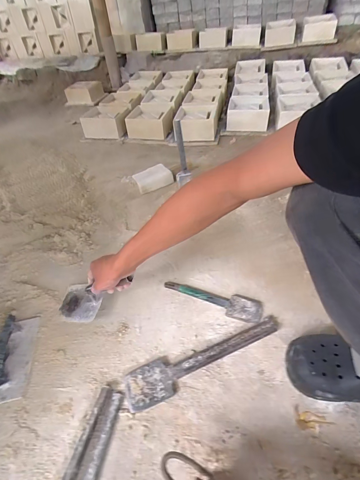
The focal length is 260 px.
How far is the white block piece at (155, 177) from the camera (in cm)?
101.7
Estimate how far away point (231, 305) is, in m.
0.624
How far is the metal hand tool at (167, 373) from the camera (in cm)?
54.6
